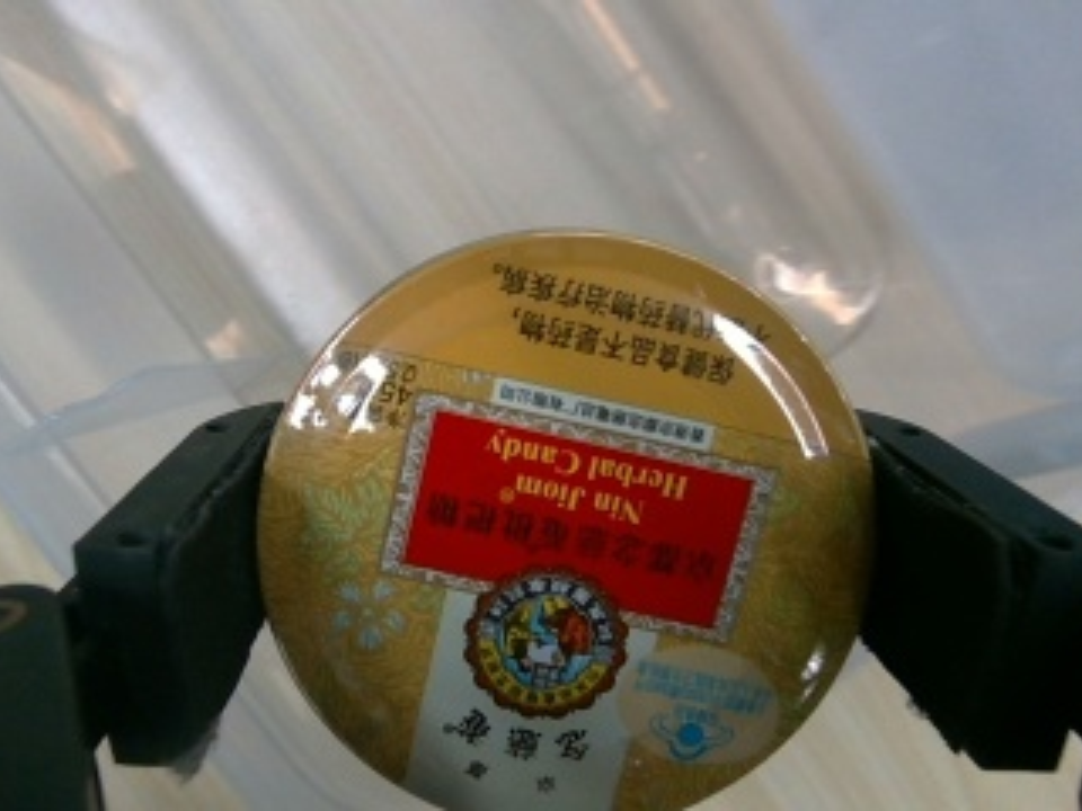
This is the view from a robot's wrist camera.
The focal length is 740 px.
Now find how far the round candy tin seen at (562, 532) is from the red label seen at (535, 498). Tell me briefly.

0.4 cm

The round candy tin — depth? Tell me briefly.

Close to 7.1 cm.

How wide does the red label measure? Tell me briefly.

Just about 1.2 cm.

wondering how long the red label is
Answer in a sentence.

It measures roughly 3.1 cm.

